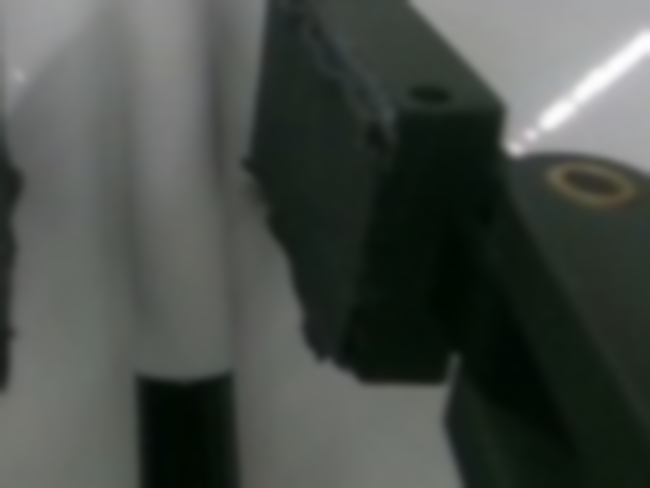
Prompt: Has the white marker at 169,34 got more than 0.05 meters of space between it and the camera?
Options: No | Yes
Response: Yes

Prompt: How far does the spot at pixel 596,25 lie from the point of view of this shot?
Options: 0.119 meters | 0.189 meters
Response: 0.119 meters

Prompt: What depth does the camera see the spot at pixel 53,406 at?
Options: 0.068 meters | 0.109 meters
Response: 0.109 meters

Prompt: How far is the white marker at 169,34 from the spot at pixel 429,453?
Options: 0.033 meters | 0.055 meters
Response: 0.055 meters

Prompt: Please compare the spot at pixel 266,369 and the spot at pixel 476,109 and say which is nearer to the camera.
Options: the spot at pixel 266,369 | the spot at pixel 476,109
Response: the spot at pixel 476,109

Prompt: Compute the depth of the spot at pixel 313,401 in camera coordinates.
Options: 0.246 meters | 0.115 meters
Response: 0.115 meters

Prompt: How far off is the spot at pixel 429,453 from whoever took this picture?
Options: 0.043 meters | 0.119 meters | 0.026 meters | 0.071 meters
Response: 0.119 meters

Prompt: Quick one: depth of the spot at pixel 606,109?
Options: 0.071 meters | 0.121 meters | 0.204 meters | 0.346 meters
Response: 0.121 meters

